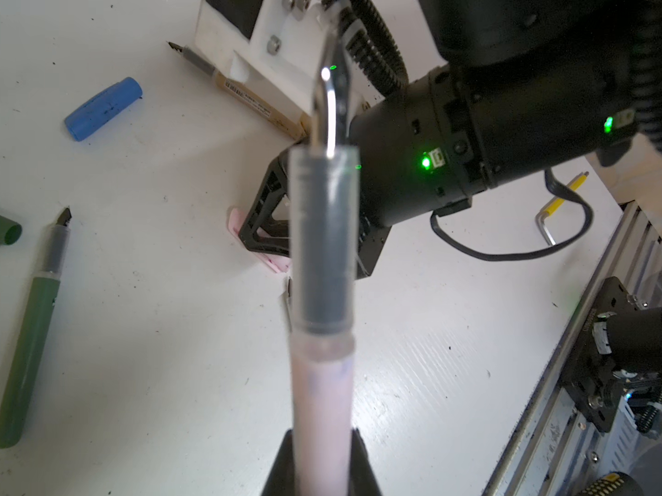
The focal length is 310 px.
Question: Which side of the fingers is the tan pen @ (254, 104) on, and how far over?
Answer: 53 mm to the left

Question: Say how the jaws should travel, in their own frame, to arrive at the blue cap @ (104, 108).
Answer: 144 mm to the left, 88 mm up, 171 mm forward

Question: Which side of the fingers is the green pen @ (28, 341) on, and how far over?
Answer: 151 mm to the left

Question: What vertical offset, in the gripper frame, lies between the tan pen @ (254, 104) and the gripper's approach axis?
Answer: 91 mm up

